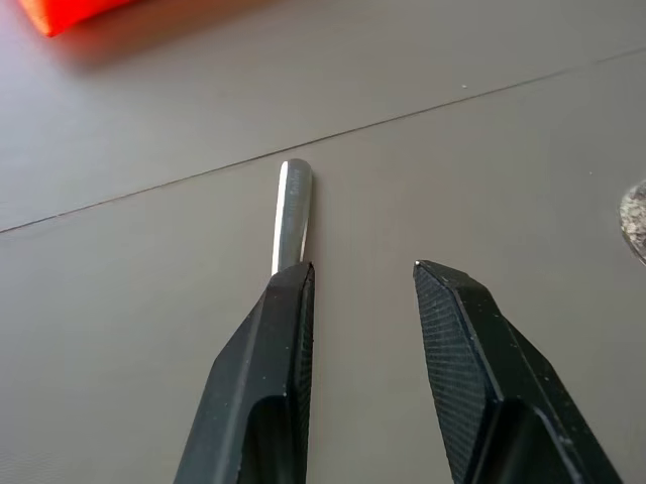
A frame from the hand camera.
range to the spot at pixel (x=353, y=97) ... 19.2 cm.
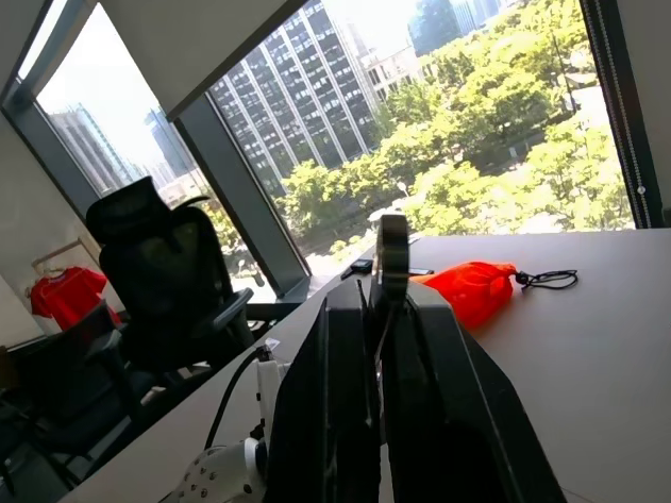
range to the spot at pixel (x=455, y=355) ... 6.8 cm.
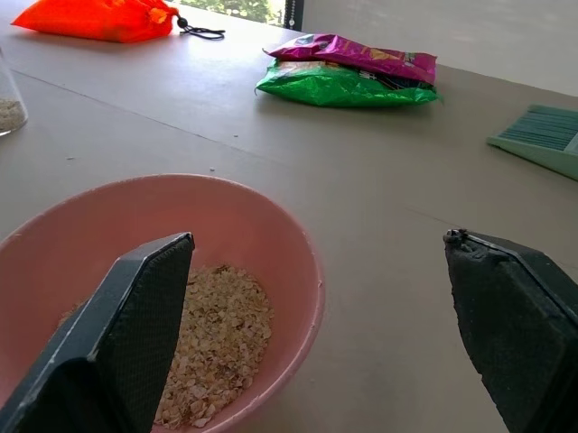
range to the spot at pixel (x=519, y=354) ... 6.8 cm.
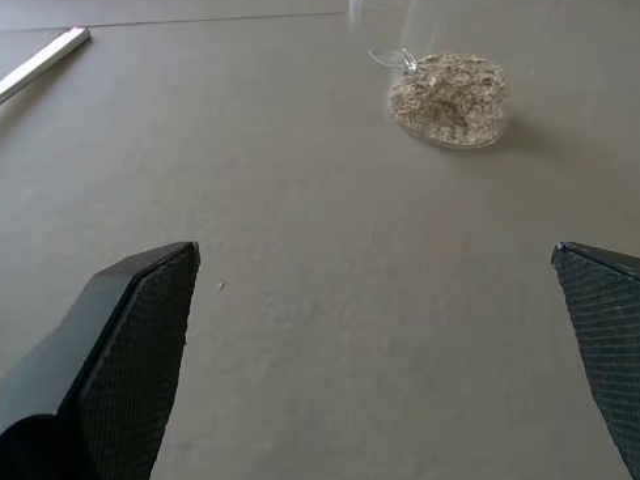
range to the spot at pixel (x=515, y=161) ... 23.9 cm.
